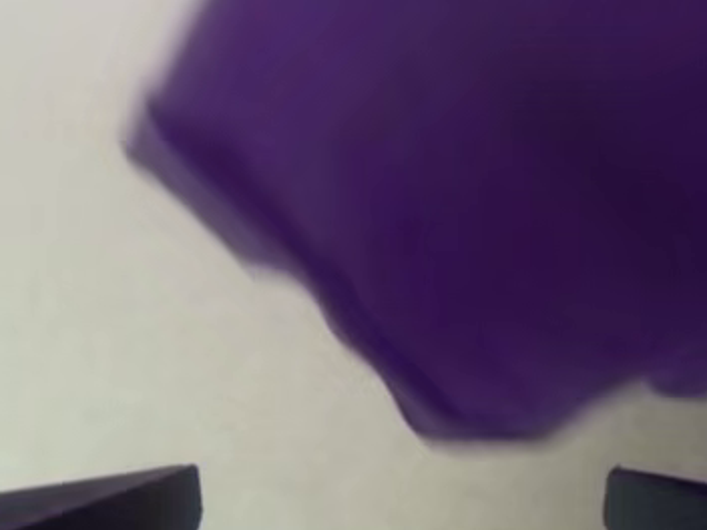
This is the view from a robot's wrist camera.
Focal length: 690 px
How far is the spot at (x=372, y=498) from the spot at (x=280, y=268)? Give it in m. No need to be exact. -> Somewhere around 0.10 metres.
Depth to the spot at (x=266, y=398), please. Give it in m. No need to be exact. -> It's roughly 0.25 metres from the lens.
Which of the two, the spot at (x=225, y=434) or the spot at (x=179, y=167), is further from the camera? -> The farther one is the spot at (x=179, y=167).
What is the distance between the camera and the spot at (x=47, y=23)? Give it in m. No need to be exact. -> It's about 0.33 metres away.
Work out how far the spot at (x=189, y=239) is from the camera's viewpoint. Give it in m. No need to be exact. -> Roughly 0.28 metres from the viewpoint.
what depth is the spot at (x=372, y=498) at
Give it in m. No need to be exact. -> It's about 0.24 metres away.
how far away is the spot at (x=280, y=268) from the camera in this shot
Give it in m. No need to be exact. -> Around 0.27 metres.
